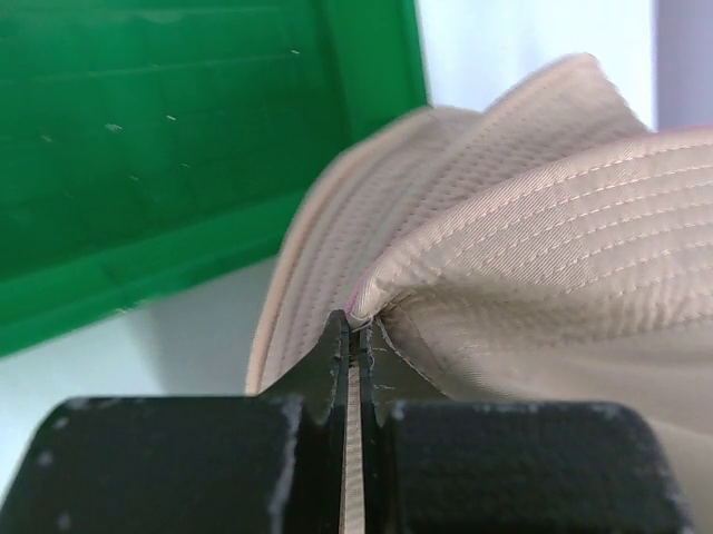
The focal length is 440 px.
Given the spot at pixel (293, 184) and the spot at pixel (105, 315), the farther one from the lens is the spot at pixel (293, 184).
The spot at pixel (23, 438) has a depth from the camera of twenty-one centimetres.
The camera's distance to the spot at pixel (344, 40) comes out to twenty-seven centimetres.
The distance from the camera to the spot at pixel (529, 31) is thirty-nine centimetres.
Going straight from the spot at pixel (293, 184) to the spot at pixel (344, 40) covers ten centimetres.
